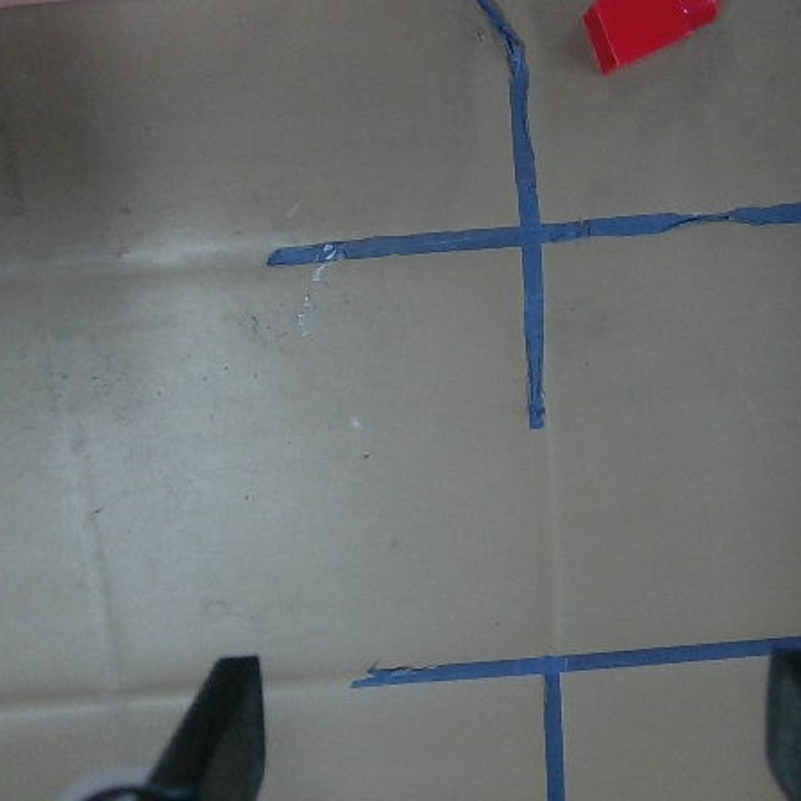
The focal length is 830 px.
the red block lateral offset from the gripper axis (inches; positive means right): 3
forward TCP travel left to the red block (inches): 9
